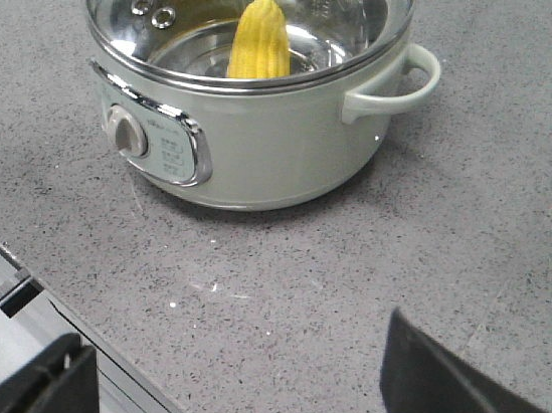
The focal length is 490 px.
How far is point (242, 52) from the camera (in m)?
0.394
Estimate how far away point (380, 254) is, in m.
0.385
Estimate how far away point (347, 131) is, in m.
0.341
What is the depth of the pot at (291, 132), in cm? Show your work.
Real size ≈ 21.4 cm
Edges: (102, 106), (415, 106)
Size in pixels = 415 - 102 = 313 px
Depth = focal length × real size / size in pixels = 490 × 21.4 / 313 = 33.5 cm
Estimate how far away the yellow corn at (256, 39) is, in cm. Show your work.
Real size ≈ 4.5 cm
Edges: (233, 39), (288, 39)
Size in pixels = 288 - 233 = 55 px
Depth = focal length × real size / size in pixels = 490 × 4.5 / 55 = 40.1 cm
